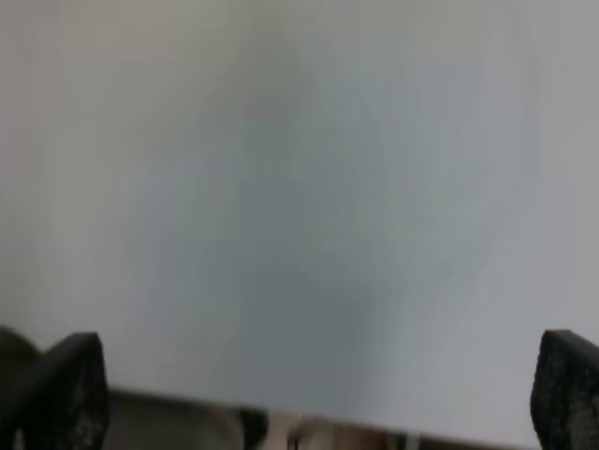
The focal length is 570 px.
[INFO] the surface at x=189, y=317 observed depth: 0.328 m
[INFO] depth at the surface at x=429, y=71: 0.318 m
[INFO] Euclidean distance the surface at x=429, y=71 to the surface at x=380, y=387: 0.180 m
